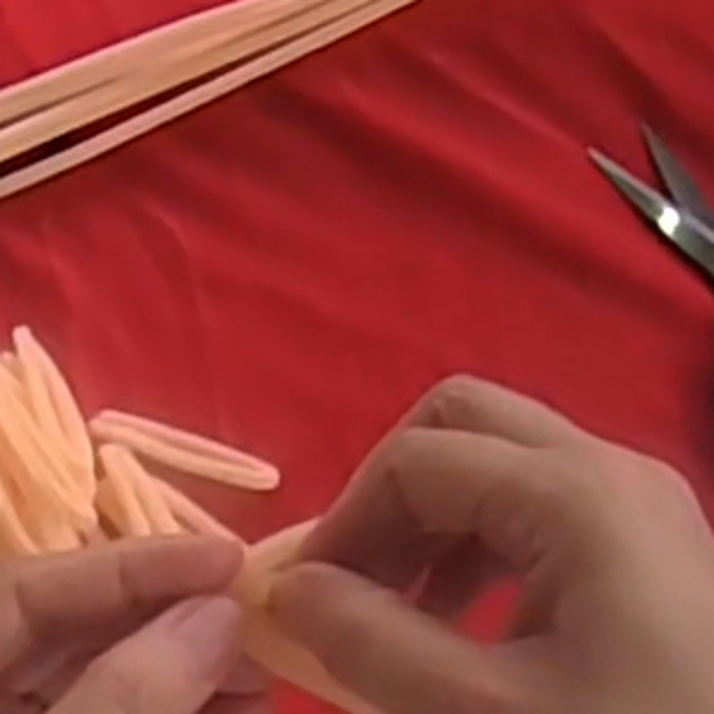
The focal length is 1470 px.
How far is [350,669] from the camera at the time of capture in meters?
0.296

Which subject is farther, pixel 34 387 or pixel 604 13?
pixel 604 13

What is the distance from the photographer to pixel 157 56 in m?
0.644

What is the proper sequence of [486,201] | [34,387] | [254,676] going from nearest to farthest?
[254,676] → [34,387] → [486,201]

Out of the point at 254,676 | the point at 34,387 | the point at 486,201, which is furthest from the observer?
the point at 486,201

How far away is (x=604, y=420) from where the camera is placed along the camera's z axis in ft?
1.894

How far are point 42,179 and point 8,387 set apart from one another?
0.117 metres

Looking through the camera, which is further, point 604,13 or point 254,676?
point 604,13

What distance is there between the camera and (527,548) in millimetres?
288

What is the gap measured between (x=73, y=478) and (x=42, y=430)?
0.079 ft

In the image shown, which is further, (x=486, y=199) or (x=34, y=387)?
(x=486, y=199)

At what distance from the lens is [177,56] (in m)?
0.644

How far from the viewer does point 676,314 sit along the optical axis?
23.51 inches

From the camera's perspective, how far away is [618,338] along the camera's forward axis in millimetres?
594

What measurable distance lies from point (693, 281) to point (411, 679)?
0.355 metres

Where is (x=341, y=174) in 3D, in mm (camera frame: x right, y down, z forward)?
(-7, -79, 636)

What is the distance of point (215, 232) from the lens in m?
0.626

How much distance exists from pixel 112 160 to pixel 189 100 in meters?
0.044

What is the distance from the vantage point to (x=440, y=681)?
283mm

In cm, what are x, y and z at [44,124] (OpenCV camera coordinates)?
(-13.8, -10.3, 63.5)

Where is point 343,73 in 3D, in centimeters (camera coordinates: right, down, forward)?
(-0.6, -12.7, 64.9)

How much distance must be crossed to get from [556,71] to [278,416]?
0.677 ft

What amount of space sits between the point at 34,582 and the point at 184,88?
0.374 metres
